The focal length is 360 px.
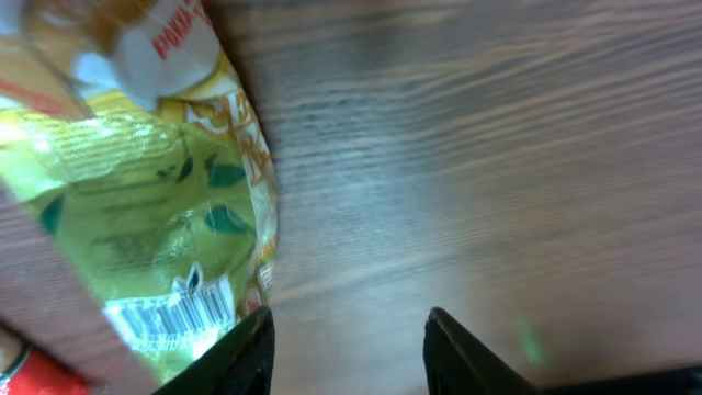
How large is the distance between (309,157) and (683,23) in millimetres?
130

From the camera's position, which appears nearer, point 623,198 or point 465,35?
point 465,35

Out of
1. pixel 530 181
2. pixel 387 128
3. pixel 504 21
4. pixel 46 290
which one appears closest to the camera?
pixel 504 21

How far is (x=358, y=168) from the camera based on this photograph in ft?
0.459

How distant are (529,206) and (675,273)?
0.121m

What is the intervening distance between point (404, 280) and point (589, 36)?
131 mm

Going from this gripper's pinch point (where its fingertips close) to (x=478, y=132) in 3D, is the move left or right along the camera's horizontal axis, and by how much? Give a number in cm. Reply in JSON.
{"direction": "right", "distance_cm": 4.9}

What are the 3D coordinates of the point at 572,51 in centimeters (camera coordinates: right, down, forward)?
(7.4, -4.8, 11.6)

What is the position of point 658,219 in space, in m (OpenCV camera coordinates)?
(0.152, 0.012, 0.172)

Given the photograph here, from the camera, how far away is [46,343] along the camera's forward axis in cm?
20.3

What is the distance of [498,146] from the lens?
0.452 ft

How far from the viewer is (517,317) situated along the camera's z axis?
0.221 meters

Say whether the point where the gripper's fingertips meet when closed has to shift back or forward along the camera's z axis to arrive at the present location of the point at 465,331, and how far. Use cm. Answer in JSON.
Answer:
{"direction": "back", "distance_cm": 1.8}

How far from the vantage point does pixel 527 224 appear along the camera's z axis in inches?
6.60

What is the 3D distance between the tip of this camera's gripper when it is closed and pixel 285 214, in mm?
69

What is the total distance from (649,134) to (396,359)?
19.3 cm

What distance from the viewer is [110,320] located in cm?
19.4

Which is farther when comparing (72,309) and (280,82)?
(72,309)

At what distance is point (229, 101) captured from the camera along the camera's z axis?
0.110 m

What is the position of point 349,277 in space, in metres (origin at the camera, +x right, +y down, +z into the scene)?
(0.001, 0.042, 0.183)

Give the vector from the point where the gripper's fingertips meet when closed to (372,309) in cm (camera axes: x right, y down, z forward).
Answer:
(1.4, 3.0, 10.9)

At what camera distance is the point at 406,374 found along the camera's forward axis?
0.261 meters

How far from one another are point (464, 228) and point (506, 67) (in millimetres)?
76

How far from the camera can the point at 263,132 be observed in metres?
0.126

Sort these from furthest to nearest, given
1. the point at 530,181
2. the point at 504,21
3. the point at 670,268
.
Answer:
the point at 670,268 > the point at 530,181 > the point at 504,21

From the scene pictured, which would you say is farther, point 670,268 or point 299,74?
point 670,268

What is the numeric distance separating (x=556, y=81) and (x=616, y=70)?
0.068 ft
